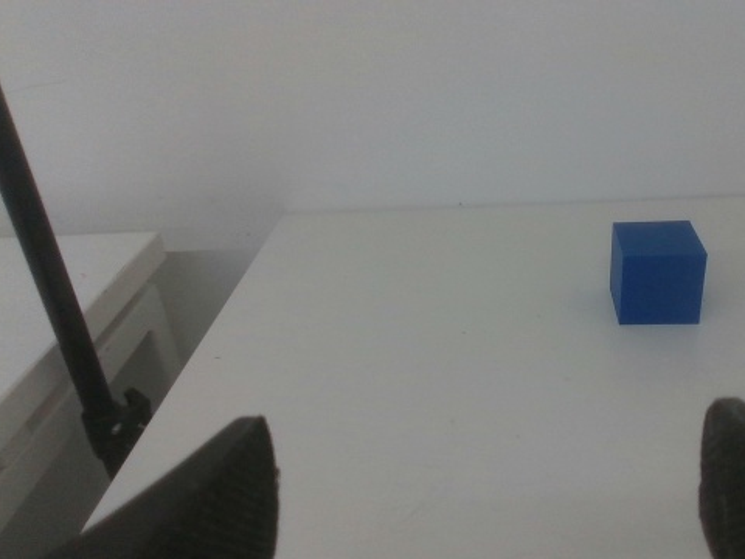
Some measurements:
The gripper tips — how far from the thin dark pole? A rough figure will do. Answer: 16 inches
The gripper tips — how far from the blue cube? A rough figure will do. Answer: 14 inches
